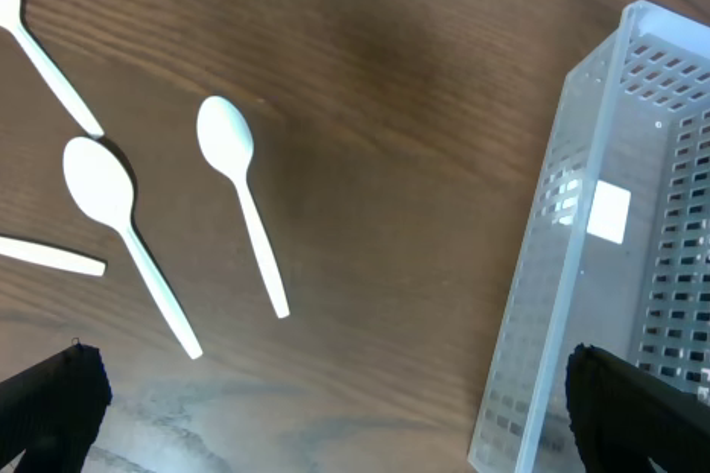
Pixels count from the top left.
Which side should I shove the white perforated container @ (x=642, y=276) from, right or left, so it slides out of the frame across the closer side edge?
left

Pushing the white perforated container @ (x=642, y=276) rightward: does that bring it nearer the image centre?
no

